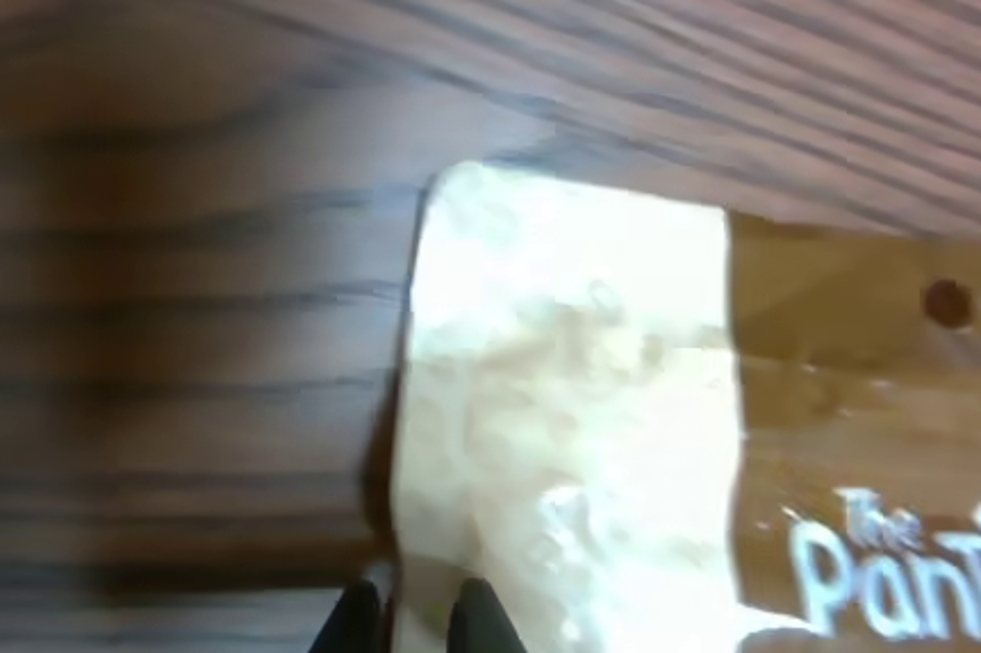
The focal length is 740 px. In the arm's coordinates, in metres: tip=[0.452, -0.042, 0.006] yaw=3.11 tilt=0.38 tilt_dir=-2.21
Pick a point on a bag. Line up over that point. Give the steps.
Bag: pixel (765, 440)
Going straight down, the gripper lands at: (401, 613)
Offset right in the image ≈ 0.055 m
Offset up in the image ≈ 0.020 m
Image right, in the arm's axes = (cos(yaw), sin(yaw)) = (cos(3.11), sin(3.11)) = (-1.000, 0.032)
Image up, in the arm's axes = (-sin(yaw), cos(yaw)) = (-0.032, -1.000)
Move = offset right × image right + offset up × image up = 0.055 × (-1.000, 0.032) + 0.020 × (-0.032, -1.000) = (-0.056, -0.018) m
Target = tip + move = (0.452, -0.042) + (-0.056, -0.018) = (0.396, -0.060) m
Length of the move = √((-0.056)² + (-0.018)²) = 0.059 m
Already lined up (within 0.02 m)? 0.059 ≥ 0.02, so no
